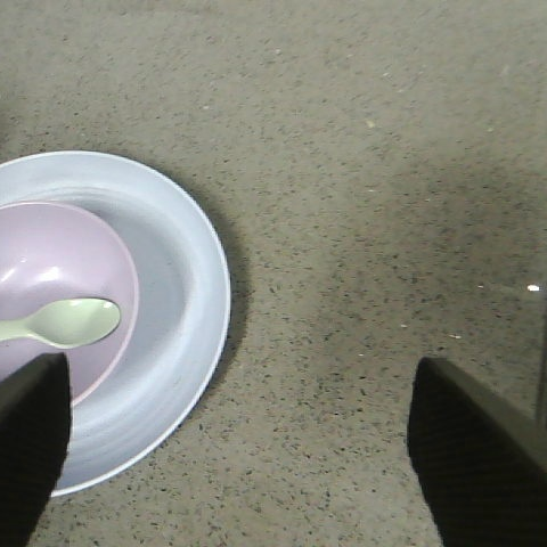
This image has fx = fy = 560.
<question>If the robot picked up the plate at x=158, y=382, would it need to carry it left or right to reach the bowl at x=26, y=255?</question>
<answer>left</answer>
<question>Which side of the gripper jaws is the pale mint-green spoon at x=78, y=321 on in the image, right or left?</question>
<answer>left</answer>
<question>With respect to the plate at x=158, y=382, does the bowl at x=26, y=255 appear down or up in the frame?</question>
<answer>up</answer>
